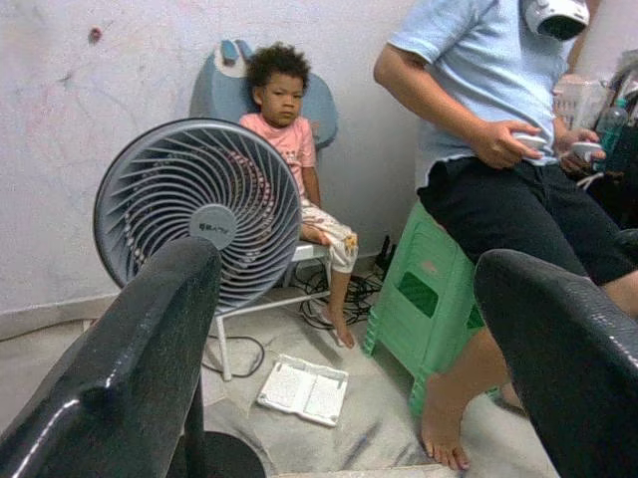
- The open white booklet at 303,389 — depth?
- about 113.8 cm
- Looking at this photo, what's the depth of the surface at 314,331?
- about 140.3 cm
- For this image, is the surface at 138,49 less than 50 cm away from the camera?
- no
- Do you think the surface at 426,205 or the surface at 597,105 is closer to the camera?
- the surface at 426,205
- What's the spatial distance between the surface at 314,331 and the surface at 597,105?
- about 128.3 cm
